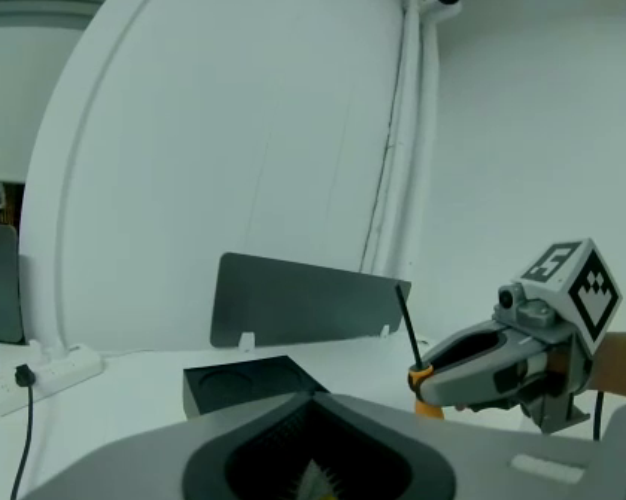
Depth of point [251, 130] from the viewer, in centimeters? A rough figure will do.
60
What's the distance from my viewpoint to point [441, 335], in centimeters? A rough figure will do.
91
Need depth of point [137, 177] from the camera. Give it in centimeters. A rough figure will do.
44
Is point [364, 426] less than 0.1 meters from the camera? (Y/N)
Y.
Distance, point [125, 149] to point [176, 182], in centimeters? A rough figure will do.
15
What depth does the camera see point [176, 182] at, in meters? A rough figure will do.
0.50
